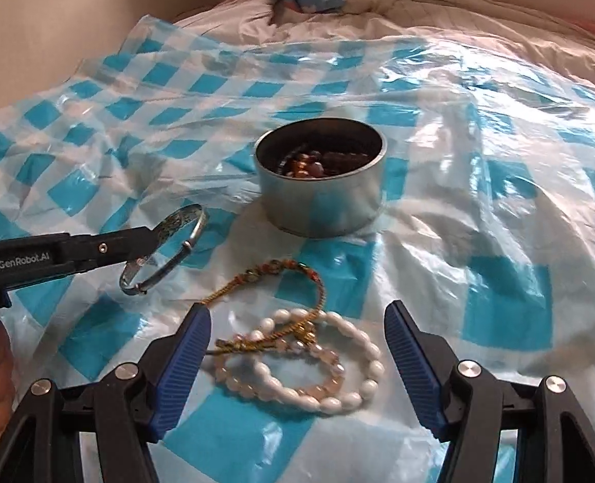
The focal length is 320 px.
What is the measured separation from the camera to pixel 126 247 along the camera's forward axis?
0.174 m

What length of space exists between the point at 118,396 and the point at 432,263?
0.563 feet

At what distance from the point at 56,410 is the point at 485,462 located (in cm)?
10.0

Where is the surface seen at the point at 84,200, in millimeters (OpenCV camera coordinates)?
(-251, -46, 309)

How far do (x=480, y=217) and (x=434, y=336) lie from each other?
131mm

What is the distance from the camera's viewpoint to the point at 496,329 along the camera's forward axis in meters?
0.139

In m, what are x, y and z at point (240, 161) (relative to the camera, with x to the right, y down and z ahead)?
(-0.054, -0.076, 0.290)

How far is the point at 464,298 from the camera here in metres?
0.157

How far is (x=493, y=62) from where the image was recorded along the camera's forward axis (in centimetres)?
39.3

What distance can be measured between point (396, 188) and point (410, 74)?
10.80 inches

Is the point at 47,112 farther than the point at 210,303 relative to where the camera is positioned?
Yes

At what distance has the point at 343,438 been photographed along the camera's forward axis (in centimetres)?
12.2

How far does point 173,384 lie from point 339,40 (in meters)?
0.653

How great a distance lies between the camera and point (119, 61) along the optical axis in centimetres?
49.1

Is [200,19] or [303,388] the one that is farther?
[200,19]

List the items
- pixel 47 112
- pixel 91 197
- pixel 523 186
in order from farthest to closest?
1. pixel 47 112
2. pixel 91 197
3. pixel 523 186

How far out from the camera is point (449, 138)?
26.1 centimetres

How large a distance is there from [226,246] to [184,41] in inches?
23.01

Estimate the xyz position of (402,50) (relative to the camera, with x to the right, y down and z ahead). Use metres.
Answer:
(0.182, -0.327, 0.451)

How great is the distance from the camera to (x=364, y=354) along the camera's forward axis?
152 millimetres

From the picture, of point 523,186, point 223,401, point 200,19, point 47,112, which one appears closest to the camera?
point 223,401

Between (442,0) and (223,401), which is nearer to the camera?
(223,401)

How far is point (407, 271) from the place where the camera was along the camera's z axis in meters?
0.179
